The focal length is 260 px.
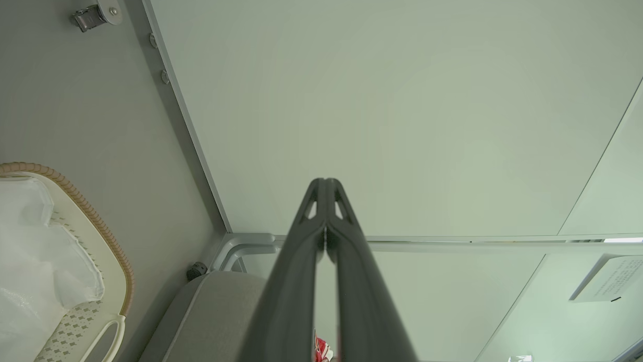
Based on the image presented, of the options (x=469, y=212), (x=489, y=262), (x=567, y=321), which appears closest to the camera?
(x=469, y=212)

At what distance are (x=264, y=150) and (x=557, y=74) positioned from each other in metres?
0.73

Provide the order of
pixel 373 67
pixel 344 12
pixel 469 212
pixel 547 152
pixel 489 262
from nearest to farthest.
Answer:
pixel 344 12
pixel 373 67
pixel 547 152
pixel 469 212
pixel 489 262

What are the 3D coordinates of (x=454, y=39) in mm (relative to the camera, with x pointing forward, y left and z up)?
(529, -286, 302)

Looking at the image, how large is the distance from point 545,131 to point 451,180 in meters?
0.25

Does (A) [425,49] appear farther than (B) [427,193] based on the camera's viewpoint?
No

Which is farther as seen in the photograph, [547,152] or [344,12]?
[547,152]

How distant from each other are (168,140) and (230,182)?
213 millimetres

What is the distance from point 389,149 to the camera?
0.70 meters

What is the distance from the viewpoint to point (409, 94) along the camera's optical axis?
608mm

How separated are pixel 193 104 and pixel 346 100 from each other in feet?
1.33

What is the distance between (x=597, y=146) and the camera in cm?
62.7

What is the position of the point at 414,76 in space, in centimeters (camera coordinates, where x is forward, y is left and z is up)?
(58.3, -21.7, 24.4)

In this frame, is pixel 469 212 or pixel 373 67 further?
pixel 469 212

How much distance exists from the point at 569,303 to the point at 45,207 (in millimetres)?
1586

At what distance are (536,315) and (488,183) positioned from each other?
30.46 inches

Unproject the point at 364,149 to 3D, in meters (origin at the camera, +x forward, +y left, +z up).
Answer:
(0.706, -0.120, 0.088)

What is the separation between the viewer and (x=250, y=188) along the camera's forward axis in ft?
2.65

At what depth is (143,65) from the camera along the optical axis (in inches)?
23.97

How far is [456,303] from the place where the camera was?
104.5cm

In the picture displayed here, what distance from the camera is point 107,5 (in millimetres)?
432

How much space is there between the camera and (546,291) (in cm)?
95.4

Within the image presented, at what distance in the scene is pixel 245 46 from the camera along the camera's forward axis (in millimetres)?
572
